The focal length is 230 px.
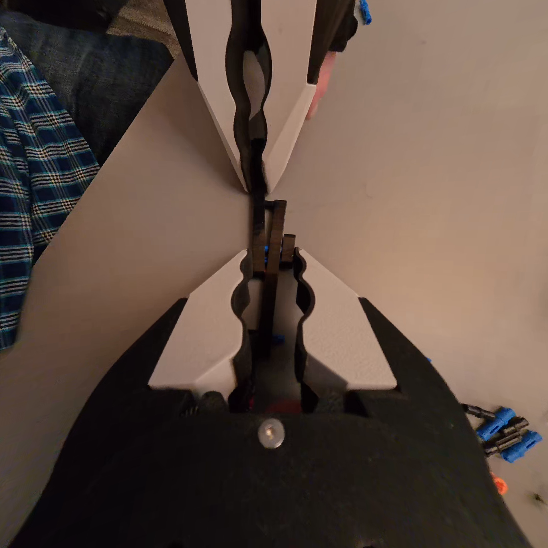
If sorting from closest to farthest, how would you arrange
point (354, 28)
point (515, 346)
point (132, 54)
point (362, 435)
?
point (362, 435)
point (354, 28)
point (515, 346)
point (132, 54)

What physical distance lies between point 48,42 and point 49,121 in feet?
0.244

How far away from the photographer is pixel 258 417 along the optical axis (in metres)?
0.052

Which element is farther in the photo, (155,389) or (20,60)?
(20,60)

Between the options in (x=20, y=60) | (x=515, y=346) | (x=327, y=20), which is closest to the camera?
(x=327, y=20)

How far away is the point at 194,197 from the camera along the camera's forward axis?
0.542ft

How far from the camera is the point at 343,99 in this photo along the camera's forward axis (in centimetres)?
18.3

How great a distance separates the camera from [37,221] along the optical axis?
0.176 meters

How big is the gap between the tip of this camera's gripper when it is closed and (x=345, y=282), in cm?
5.1

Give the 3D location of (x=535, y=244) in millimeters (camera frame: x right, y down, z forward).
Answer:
(180, -20, 158)

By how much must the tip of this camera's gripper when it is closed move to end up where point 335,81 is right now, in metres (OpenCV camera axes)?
(0.049, -0.142, 0.034)

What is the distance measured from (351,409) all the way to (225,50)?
164 mm

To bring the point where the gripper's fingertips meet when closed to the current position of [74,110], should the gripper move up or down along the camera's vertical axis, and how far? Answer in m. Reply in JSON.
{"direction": "up", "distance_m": 0.116}

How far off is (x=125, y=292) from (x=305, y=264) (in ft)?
0.392

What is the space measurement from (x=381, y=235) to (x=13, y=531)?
0.271 m

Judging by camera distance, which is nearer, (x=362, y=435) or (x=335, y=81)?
(x=362, y=435)

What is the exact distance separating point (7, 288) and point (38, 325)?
2.8 cm

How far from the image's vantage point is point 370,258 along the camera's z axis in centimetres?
15.6

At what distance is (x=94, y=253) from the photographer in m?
0.156

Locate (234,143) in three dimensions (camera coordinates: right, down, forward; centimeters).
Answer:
(-2.4, -7.8, 13.7)

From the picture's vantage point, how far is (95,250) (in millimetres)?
156

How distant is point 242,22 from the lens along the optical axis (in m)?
0.112

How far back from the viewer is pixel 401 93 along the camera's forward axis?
184 millimetres

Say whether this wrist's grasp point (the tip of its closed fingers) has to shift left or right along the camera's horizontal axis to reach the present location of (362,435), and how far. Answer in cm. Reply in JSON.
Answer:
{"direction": "right", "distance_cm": 1.8}

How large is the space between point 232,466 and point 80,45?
1.030ft

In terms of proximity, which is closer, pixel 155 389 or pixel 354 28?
pixel 155 389

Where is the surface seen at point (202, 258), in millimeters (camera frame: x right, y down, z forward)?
(-48, -10, 156)
